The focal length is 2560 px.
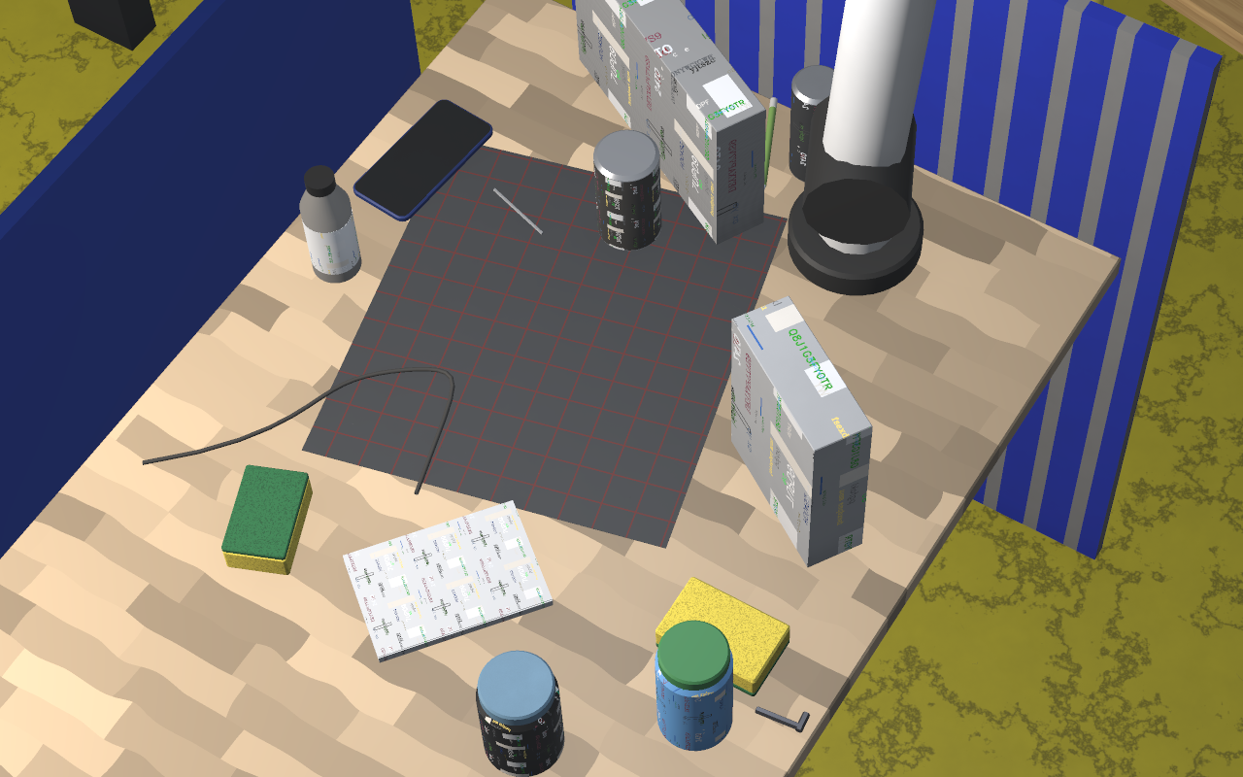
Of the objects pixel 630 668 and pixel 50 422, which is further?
pixel 50 422

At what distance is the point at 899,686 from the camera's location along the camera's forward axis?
10.629ft

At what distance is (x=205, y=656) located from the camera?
2.379m

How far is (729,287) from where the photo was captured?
8.512 ft

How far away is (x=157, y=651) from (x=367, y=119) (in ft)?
2.882

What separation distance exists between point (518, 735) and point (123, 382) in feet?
2.654

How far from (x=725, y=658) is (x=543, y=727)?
0.561 feet

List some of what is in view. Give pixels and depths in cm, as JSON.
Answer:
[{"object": "book", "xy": [447, 581], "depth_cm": 240.3}, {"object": "jar", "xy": [520, 714], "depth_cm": 220.5}]

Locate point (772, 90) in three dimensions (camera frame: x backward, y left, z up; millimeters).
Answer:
(-2962, -175, 345)

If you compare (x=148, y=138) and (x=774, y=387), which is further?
(x=148, y=138)

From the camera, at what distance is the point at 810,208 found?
8.165 feet

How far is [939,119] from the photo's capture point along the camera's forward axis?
2.830 meters

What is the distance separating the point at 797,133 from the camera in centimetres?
260.6

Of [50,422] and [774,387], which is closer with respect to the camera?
[774,387]

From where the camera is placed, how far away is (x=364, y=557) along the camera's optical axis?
7.942 ft

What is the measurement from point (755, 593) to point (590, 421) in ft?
0.823

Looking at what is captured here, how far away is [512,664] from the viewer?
2.232 meters

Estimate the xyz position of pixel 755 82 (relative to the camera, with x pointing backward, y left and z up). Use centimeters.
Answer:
(-296.8, -15.6, 35.6)
